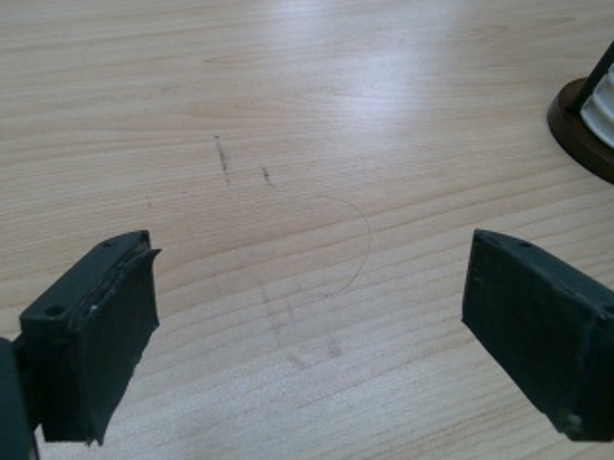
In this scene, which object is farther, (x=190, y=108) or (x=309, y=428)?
(x=190, y=108)

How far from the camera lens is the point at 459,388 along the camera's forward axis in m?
0.17

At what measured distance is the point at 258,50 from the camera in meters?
0.30

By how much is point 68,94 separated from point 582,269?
0.30 m

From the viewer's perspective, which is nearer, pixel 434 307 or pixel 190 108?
pixel 434 307

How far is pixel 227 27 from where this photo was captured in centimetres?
31.9

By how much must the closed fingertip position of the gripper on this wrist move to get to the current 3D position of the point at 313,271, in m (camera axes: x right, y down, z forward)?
(0.004, 0.011, 0.079)

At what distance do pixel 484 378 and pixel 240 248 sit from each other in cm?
11.6

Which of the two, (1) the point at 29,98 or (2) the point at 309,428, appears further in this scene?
(1) the point at 29,98

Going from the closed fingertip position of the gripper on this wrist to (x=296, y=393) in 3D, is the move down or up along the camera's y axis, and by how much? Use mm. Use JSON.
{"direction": "down", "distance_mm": 55}

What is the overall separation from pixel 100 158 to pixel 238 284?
11.2 cm

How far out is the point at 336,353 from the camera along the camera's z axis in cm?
17.0

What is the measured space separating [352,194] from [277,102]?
87 mm

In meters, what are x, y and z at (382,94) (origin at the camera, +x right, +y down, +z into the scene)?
(0.050, -0.091, 0.285)

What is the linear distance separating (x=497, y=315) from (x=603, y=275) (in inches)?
6.26

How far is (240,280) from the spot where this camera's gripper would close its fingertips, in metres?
0.08

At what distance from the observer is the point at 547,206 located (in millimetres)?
237

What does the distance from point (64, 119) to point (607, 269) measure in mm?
303

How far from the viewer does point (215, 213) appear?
20.6 centimetres

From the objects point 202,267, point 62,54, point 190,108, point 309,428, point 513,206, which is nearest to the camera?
point 309,428

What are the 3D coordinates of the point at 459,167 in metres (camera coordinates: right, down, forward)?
(0.087, -0.036, 0.248)

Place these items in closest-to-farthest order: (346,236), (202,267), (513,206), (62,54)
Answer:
(202,267) → (346,236) → (513,206) → (62,54)

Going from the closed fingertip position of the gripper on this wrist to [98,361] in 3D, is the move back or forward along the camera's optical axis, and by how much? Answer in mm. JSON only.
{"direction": "back", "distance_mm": 46}

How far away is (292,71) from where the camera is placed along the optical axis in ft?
0.95

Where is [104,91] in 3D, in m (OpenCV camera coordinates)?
(-0.130, -0.090, 0.256)

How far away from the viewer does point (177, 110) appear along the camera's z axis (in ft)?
0.83

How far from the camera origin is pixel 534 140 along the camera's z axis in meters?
0.27
